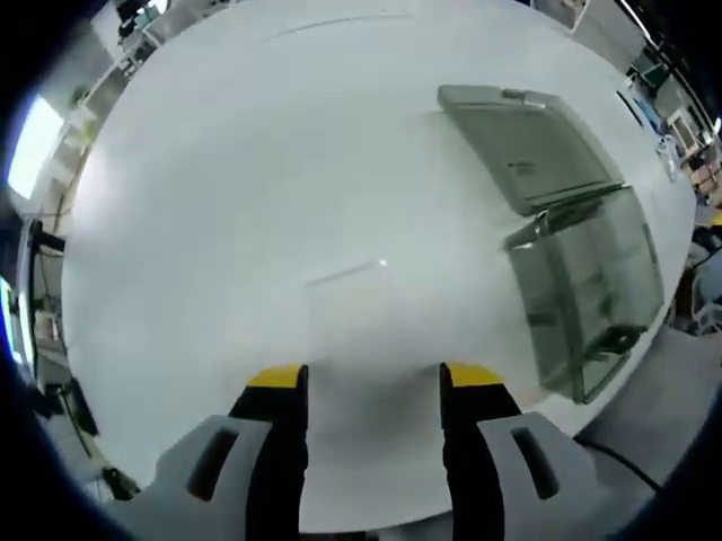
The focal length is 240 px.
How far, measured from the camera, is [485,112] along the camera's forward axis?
0.476ft

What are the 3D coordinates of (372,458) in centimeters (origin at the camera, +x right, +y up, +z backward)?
(0.1, -12.4, -11.5)

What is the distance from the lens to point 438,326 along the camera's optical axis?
5.23 inches

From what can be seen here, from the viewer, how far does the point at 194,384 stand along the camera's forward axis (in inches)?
4.79

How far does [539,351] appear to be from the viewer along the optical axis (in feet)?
0.408

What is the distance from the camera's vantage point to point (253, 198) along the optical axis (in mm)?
150

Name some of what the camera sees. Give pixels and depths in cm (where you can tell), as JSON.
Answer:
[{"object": "white table", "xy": [226, 170], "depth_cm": 15.6}, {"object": "smoky clear box", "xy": [587, 299]}, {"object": "thin clear divider sheet", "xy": [343, 274]}]

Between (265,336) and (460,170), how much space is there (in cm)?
17.1

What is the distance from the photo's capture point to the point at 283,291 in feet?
0.449

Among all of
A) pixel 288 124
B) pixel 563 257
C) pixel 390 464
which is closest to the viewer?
pixel 390 464

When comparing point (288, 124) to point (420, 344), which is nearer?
point (420, 344)

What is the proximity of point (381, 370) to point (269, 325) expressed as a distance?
0.236 feet

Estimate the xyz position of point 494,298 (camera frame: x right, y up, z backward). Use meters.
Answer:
(0.078, -0.023, -0.136)

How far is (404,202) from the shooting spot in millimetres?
148

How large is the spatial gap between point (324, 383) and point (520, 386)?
12.9 centimetres

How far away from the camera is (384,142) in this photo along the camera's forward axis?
159 mm

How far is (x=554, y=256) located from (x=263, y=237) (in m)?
0.170

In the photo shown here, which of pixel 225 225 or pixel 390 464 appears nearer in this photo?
pixel 390 464
